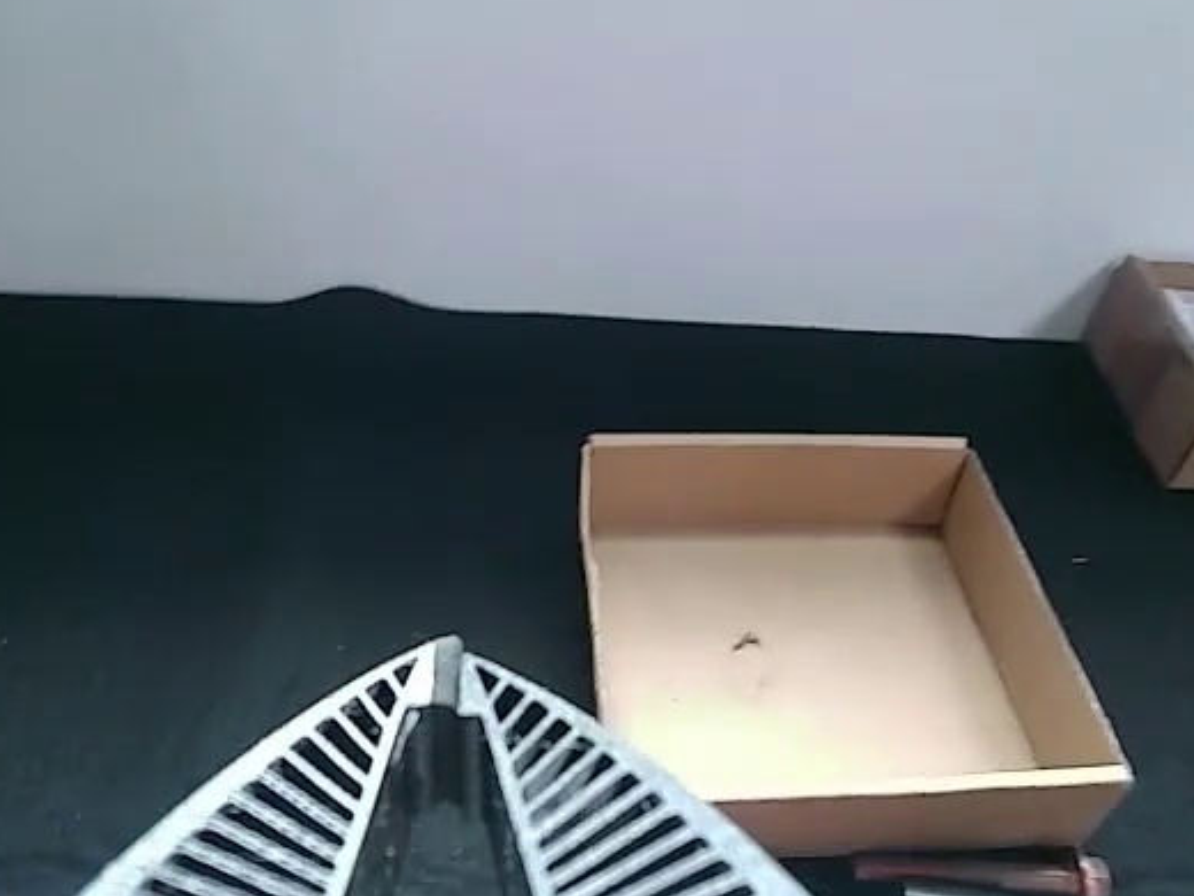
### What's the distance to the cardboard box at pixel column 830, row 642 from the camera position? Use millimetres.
380

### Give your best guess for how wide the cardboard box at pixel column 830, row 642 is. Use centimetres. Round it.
16

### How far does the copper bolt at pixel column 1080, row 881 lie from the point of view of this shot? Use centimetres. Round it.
32

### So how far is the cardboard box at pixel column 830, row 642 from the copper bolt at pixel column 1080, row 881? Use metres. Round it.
0.11

